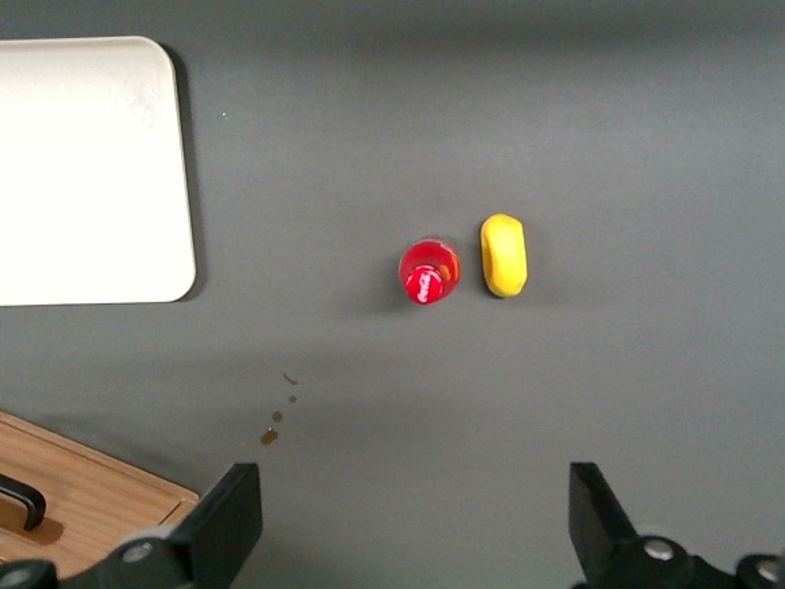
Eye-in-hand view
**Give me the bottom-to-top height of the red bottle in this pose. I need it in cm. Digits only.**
18.3

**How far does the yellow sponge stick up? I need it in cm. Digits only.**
4.5

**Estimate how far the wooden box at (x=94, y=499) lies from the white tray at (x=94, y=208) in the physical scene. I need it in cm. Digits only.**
30.2

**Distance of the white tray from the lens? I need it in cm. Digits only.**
55.1

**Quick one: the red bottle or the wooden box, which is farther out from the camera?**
wooden box

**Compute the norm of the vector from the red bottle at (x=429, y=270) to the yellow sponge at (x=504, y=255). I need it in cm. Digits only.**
14.9

